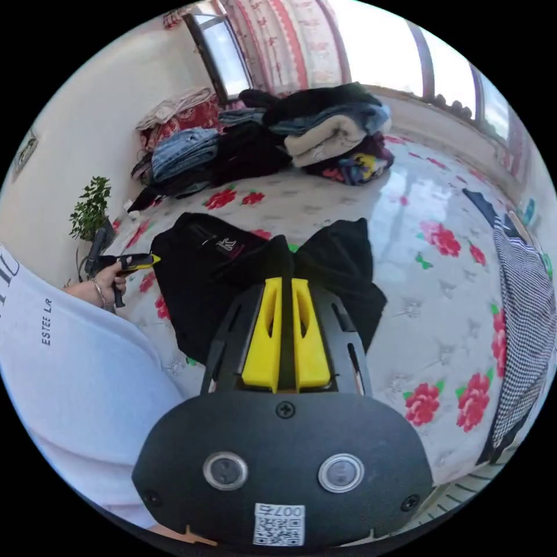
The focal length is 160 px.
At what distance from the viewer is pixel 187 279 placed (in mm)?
339

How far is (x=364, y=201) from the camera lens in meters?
0.381

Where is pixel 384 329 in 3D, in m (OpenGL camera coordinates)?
(0.175, -0.077, -0.228)

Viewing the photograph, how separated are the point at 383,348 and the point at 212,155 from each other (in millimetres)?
801

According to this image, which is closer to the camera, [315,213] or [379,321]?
[379,321]

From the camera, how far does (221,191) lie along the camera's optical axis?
0.578 metres

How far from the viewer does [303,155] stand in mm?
428

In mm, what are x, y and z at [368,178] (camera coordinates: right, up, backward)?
(267, 306, -380)

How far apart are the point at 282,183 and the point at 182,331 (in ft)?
1.752

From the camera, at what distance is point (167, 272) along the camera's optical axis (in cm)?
36.5

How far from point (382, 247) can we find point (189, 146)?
0.779 metres

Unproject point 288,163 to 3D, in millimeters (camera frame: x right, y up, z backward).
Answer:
(41, 467, -543)

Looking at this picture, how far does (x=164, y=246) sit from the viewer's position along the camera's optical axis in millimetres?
411

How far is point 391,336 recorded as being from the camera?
0.220 m

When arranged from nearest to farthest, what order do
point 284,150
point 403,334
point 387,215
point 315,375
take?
point 315,375
point 403,334
point 387,215
point 284,150

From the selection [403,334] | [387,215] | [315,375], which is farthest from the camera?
[387,215]

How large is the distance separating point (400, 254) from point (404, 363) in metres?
0.217

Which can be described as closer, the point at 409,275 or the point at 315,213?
the point at 409,275

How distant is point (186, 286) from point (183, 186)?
22.90 inches

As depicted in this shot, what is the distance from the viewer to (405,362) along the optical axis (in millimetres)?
194

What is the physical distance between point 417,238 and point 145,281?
767 millimetres

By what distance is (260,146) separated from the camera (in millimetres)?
456

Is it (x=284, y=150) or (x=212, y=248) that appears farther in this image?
(x=284, y=150)
